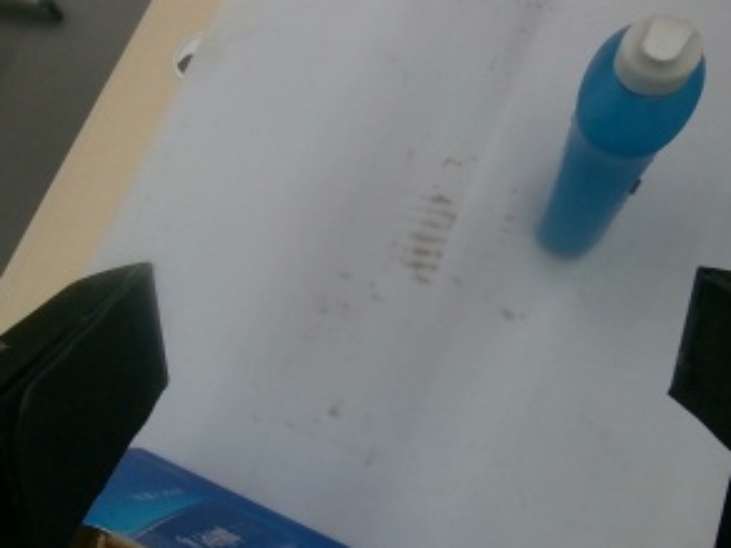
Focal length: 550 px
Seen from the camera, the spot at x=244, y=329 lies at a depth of 425 millimeters.
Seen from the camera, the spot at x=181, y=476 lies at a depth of 378 millimeters.
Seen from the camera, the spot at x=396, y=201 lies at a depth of 434 millimeters.
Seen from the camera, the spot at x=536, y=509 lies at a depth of 361 millimeters.
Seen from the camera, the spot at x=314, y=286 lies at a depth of 426 millimeters.
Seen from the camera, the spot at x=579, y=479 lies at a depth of 362 millimeters.
